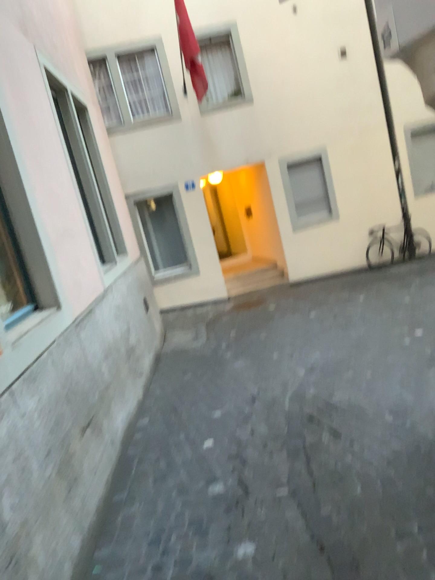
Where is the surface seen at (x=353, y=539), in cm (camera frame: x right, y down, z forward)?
(66, 123, 233)

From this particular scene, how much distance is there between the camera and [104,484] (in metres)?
3.26

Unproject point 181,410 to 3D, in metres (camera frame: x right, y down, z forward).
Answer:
(-0.35, 1.25, 4.80)

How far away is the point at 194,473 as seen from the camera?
3.40 meters

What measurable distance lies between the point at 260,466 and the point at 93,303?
1.92 metres

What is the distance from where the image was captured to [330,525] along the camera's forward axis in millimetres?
2475

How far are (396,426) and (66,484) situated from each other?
225 centimetres

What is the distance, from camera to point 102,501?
3.12 meters

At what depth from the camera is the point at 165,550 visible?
2.55 metres

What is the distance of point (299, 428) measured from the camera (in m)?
3.82

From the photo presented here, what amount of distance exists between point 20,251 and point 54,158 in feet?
4.27

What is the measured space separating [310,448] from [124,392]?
1.93m

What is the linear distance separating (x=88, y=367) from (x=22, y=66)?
228cm

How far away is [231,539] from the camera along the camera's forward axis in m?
2.54

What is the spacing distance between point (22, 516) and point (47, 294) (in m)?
1.52

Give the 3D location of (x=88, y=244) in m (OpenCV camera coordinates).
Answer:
(-1.26, -0.38, 4.76)

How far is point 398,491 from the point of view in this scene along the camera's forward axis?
103 inches

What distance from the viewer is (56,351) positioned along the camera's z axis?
2.95m
